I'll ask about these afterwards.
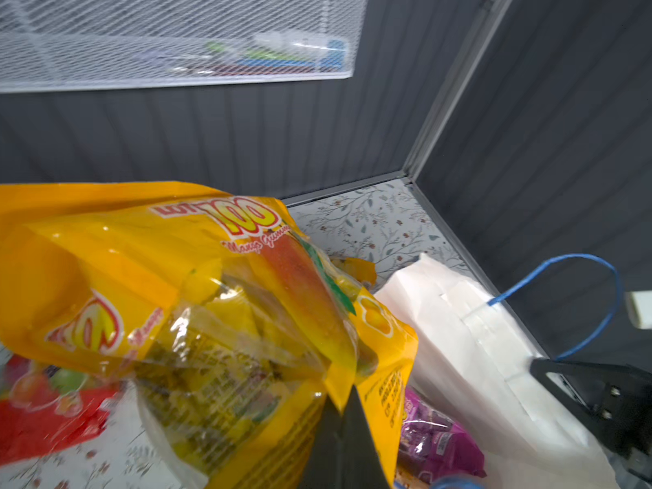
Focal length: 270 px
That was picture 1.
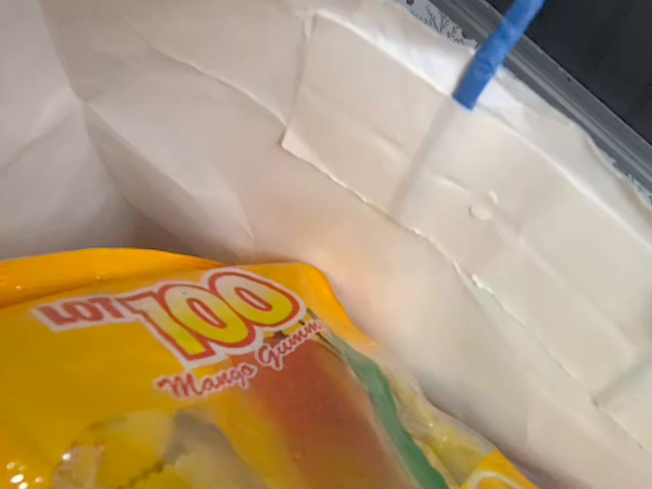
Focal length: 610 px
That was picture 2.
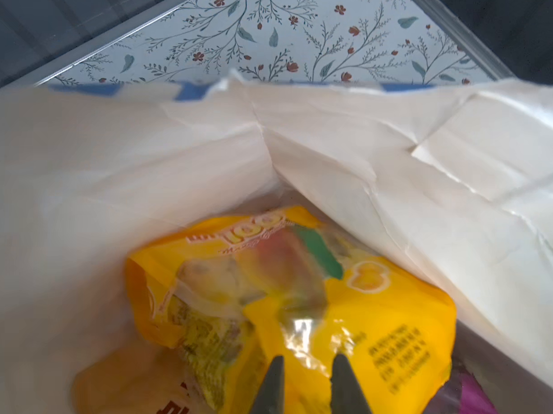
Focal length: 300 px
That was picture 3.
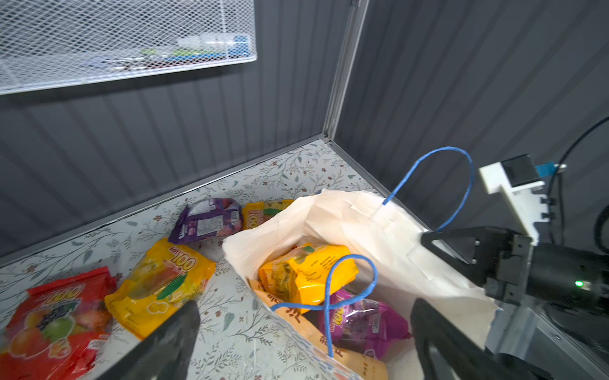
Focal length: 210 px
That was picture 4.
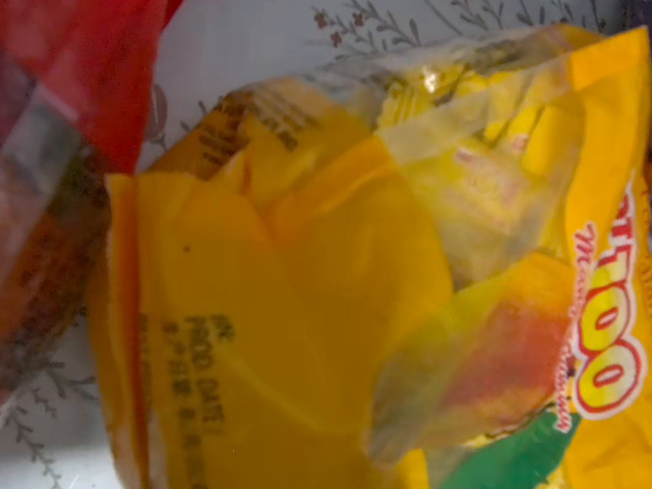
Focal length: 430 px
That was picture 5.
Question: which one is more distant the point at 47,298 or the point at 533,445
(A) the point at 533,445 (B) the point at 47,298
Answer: (A)

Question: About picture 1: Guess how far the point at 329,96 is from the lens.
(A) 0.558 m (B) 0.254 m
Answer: (A)

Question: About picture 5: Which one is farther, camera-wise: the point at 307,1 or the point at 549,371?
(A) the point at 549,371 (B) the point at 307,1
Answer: (B)

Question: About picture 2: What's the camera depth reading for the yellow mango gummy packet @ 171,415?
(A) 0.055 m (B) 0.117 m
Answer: (B)

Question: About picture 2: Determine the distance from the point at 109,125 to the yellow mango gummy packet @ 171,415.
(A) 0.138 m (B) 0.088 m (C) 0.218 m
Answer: (B)

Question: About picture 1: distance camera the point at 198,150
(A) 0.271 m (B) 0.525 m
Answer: (B)

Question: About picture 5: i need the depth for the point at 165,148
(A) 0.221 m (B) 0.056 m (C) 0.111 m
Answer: (C)

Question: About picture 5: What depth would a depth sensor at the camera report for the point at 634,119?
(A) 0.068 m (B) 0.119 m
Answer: (B)

